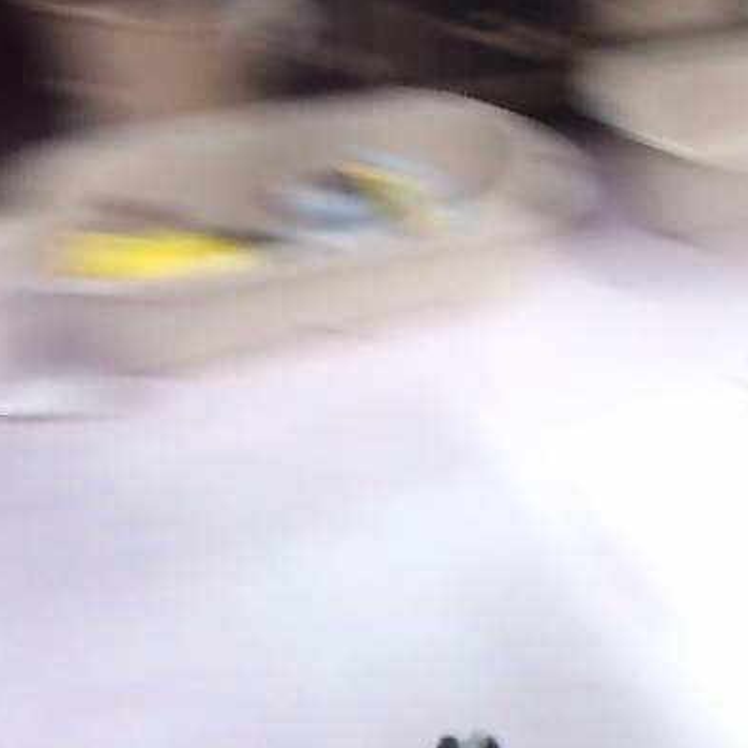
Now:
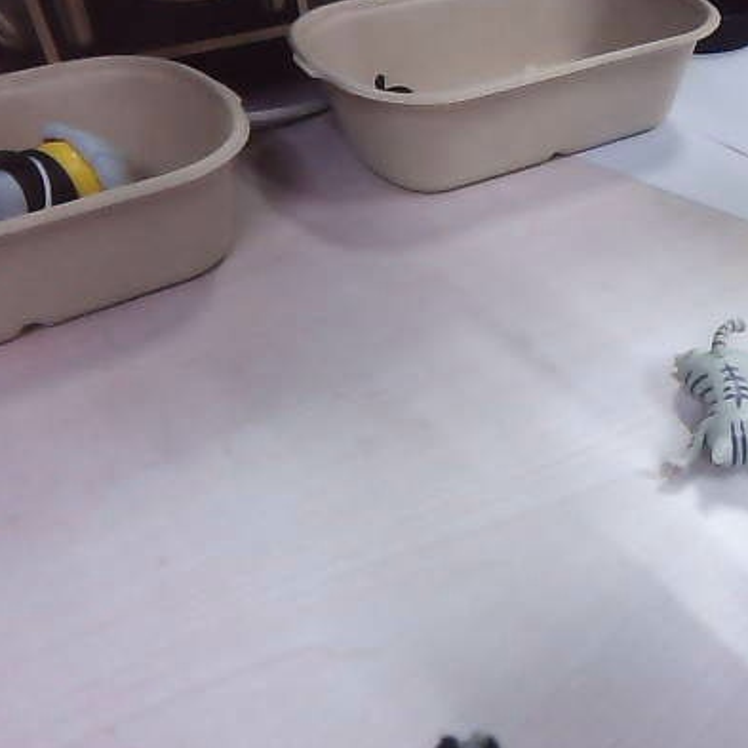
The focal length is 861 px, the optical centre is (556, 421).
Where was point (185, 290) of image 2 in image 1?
[463, 312]
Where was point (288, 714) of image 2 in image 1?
[565, 740]
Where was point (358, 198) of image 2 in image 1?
[620, 240]
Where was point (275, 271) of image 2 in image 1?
[543, 302]
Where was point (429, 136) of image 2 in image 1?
[702, 187]
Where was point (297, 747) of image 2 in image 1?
out of view
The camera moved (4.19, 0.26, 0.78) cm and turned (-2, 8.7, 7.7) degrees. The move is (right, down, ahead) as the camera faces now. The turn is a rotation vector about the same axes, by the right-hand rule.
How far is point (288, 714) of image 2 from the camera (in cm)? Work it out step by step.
Same point in image 1: (565, 740)
Lens distortion: small
Corrected for the turn = (565, 740) rotated by (2, -8.7, -7.7) degrees = (475, 713)
Disparity in x = 475 - 288 = 187 px
Pixels from centre = 475 - 556 = -81 px
Depth = (focal length * move right - pixels from centre * move ahead) / disparity = (861 * 4.19 - (-81) * 0.78) / 187 = (3607.59 - (-63.18)) / 187 = 3670.77 / 187 = 19.6 cm
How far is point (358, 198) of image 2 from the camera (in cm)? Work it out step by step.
Same point in image 1: (620, 240)
Lens distortion: small
Corrected for the turn = (620, 240) rotated by (2, -8.7, -7.7) degrees = (462, 210)
Disparity in x = 462 - 358 = 104 px
Pixels from centre = 462 - 556 = -94 px
Depth = (focal length * move right - pixels from centre * move ahead) / disparity = (861 * 4.19 - (-94) * 0.78) / 104 = (3607.59 - (-73.32)) / 104 = 3680.91 / 104 = 35.4 cm
